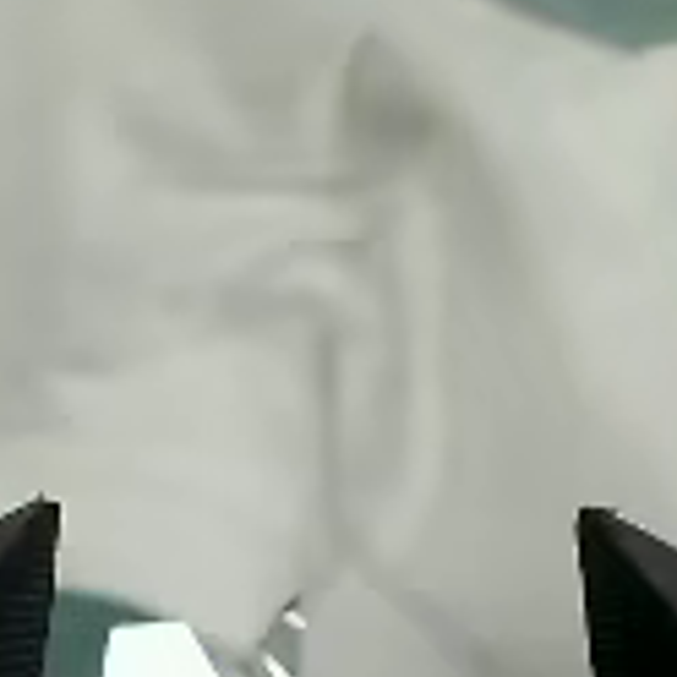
Query: what is distance of the spot at (122, 111) to the camera
I need it in cm.
Result: 24.6 cm
Query: What depth would a depth sensor at the camera report for the spot at (499, 537) (cm)?
Result: 33.0 cm
Query: Depth to the spot at (133, 68), please. I need it in cm.
Result: 24.5 cm
